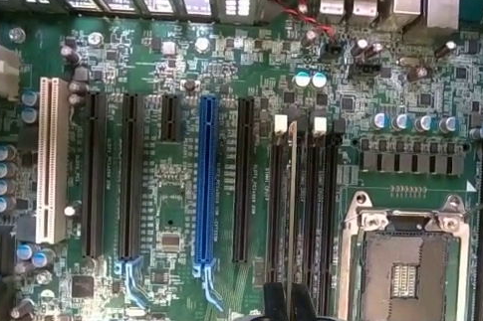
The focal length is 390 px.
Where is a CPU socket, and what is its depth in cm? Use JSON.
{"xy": [405, 274], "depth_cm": 22.5}
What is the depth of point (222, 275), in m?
0.221
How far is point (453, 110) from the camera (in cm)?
22.6
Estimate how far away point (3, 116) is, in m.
0.210
